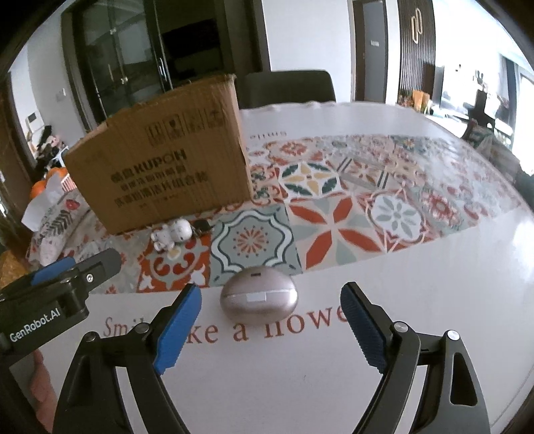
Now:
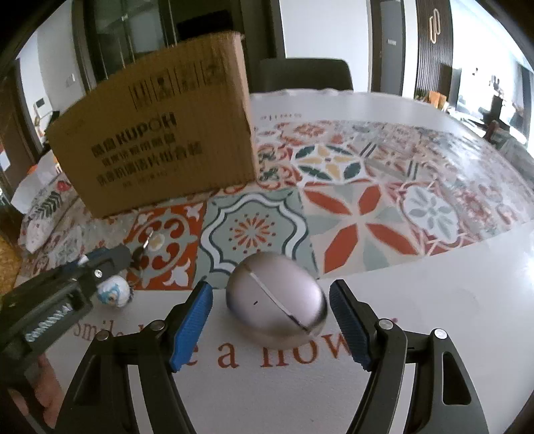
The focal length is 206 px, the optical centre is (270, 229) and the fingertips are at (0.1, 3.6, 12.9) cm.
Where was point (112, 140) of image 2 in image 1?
[131, 169]
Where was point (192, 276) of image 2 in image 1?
[207, 277]
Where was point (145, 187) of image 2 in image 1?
[158, 207]
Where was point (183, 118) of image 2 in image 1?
[192, 153]
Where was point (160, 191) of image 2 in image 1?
[171, 210]
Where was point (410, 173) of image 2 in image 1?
[380, 183]
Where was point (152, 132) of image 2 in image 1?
[166, 164]
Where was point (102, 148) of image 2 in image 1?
[121, 175]
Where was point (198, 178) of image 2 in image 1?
[204, 199]
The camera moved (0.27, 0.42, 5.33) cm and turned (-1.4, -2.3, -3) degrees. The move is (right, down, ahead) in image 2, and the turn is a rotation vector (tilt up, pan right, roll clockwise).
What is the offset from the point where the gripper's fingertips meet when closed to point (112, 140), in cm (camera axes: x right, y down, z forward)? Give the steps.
Same point in image 1: (131, 169)
Lens distortion: too large to triangulate
Depth by eye ≈ 13.8 cm
Right of the camera ≈ -14.8 cm
Down from the camera ≈ -8.5 cm
Offset = (right, down, depth) - fingertips = (-14.8, -8.5, 13.8) - (0.1, 3.6, 12.9) = (-14.9, -12.1, 0.9) cm
Is that point where the fingertips would close? no
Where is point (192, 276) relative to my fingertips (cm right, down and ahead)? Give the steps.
Same point in image 1: (207, 277)
Lens distortion: too large to triangulate
Depth by eye ≈ 14.6 cm
Right of the camera ≈ -5.9 cm
Down from the camera ≈ 3.6 cm
Offset = (right, down, depth) - fingertips = (-5.9, 3.6, 14.6) - (0.1, 3.6, 12.9) = (-6.0, 0.0, 1.7) cm
Is that point where the fingertips would close? no
